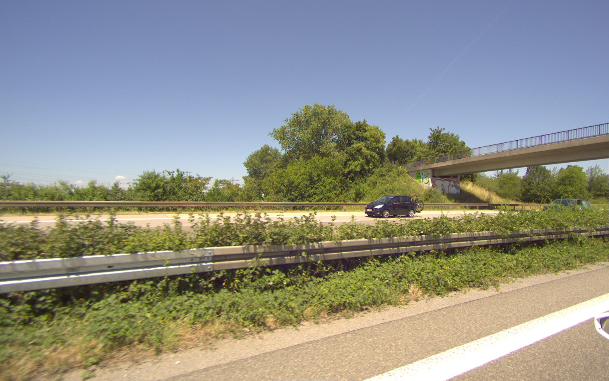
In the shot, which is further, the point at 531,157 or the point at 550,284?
the point at 531,157

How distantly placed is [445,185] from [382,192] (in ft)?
35.0

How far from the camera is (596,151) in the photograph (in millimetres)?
28868

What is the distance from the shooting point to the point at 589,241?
9012 millimetres

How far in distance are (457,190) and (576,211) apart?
3944 centimetres

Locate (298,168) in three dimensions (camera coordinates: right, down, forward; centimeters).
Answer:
(-80, -230, 3113)

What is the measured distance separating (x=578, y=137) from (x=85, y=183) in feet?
133

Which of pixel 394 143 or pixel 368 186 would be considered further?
pixel 394 143

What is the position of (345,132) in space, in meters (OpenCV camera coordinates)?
(6.58, -9.72, 52.39)

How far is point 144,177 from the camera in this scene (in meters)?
22.4

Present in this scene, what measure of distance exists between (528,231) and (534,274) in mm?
1607

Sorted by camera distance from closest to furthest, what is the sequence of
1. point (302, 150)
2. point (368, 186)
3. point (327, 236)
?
point (327, 236) → point (368, 186) → point (302, 150)

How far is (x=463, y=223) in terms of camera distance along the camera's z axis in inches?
285

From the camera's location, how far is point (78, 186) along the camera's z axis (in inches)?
823

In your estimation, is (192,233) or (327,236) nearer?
(192,233)

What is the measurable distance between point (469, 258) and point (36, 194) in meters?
24.0

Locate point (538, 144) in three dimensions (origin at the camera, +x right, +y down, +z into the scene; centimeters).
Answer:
(2343, -469, 3166)

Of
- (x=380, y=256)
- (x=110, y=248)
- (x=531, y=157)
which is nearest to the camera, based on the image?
(x=110, y=248)

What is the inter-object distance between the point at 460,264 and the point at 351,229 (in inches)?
76.3

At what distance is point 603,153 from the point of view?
2873 centimetres

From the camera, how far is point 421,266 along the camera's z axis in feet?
17.2

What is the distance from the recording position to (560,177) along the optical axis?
3074 inches

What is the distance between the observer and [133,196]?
21911mm
